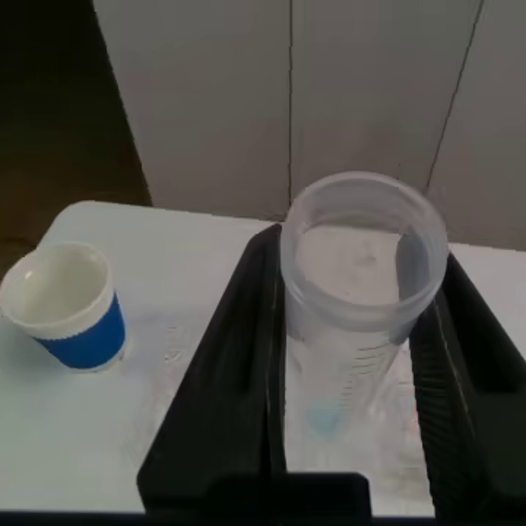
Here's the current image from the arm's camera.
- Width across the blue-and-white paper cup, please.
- 0.073 m
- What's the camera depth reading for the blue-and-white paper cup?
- 0.340 m
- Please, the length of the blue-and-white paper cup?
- 0.103 m
